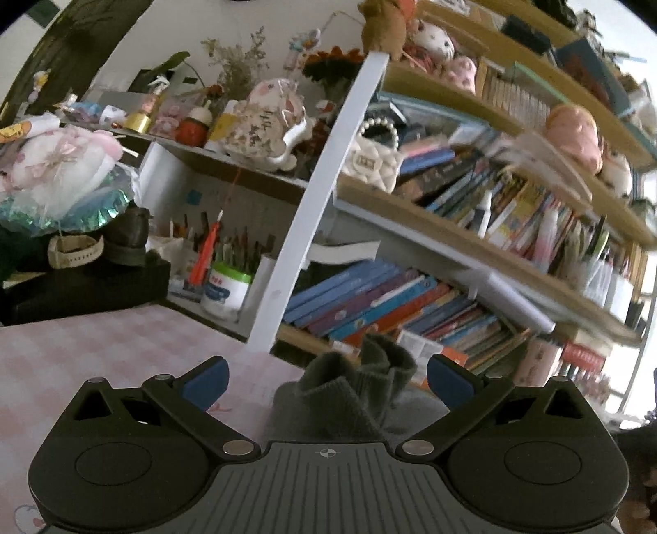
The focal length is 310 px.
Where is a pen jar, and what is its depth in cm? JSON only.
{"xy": [226, 286], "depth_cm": 54.7}
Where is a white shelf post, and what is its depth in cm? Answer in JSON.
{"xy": [297, 242], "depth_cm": 48.5}
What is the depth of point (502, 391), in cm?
7.8
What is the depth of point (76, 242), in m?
0.346
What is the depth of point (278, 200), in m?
0.774
